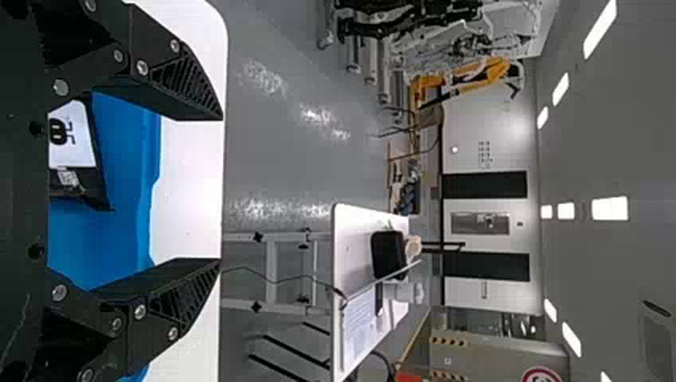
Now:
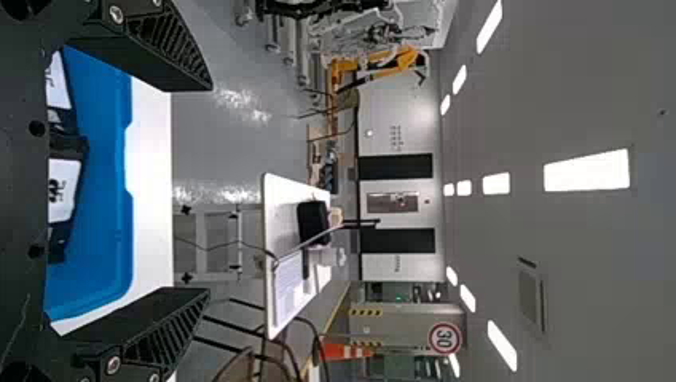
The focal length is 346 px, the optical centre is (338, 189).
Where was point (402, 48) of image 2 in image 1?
[492, 59]
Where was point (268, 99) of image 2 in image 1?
[348, 119]
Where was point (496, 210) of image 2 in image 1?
[608, 239]
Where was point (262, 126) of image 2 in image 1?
[341, 146]
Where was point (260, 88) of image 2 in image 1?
[340, 108]
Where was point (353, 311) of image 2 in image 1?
[433, 338]
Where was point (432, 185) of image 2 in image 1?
[527, 206]
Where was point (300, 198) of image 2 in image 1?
[375, 228]
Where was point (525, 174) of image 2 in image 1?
[648, 199]
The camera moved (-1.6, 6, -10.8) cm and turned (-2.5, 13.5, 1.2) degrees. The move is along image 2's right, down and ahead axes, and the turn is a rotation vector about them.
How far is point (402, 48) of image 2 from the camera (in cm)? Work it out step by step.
Match in image 1: (492, 59)
Lens distortion: small
With the camera's turn undone = (492, 59) rotated by (2.5, -13.5, -1.2) degrees = (401, 49)
Disparity in x = 401 - 402 = -1 px, too small to triangulate
Estimated depth ≈ 602.6 cm
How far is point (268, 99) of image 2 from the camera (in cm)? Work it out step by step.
Match in image 1: (348, 119)
Lens distortion: small
With the camera's turn undone = (348, 119) rotated by (2.5, -13.5, -1.2) degrees = (263, 102)
Disparity in x = 263 - 268 = -5 px, too small to triangulate
Estimated depth ≈ 333.7 cm
